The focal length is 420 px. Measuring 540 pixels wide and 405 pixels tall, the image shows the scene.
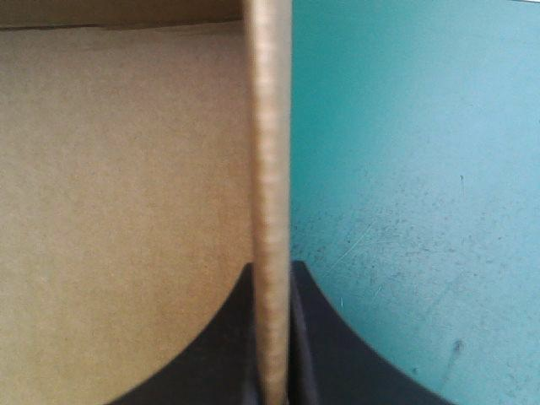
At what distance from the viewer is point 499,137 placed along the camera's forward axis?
393 millimetres

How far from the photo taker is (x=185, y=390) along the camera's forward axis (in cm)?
6.2

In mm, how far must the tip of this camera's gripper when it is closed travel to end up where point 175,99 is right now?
97

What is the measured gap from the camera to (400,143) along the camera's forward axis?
42.0cm

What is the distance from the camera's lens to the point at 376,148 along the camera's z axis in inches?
16.75

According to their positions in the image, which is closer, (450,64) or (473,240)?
(473,240)

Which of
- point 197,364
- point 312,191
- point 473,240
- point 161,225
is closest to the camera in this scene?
point 197,364

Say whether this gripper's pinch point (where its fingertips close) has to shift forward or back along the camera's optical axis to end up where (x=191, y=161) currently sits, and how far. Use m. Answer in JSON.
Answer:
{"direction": "forward", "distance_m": 0.056}

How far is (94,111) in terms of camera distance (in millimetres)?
183

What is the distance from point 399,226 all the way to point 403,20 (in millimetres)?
251

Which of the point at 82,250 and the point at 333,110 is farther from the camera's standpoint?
the point at 333,110

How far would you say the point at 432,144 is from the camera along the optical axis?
0.409 metres

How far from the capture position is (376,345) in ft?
1.143

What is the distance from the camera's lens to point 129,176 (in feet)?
0.596

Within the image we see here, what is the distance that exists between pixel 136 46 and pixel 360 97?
321 mm

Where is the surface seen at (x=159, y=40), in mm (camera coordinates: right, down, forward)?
(-47, -60, 179)

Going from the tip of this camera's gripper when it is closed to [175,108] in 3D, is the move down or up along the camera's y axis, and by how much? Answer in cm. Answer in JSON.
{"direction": "up", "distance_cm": 6.4}

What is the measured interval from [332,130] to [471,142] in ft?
0.444

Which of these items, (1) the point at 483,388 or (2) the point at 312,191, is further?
(2) the point at 312,191

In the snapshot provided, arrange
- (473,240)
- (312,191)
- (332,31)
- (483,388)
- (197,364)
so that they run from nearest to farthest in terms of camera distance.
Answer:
1. (197,364)
2. (483,388)
3. (473,240)
4. (312,191)
5. (332,31)

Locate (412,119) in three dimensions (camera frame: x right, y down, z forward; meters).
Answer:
(0.146, -0.065, 0.428)

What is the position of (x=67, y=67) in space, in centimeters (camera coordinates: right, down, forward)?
(-8.8, -5.0, 18.4)

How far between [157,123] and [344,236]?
259 millimetres

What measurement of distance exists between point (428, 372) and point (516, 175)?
188 mm

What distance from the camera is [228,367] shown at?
0.230 feet

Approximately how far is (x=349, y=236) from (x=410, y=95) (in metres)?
0.166

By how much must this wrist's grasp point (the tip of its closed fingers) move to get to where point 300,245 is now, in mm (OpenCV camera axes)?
(29, 29, 282)
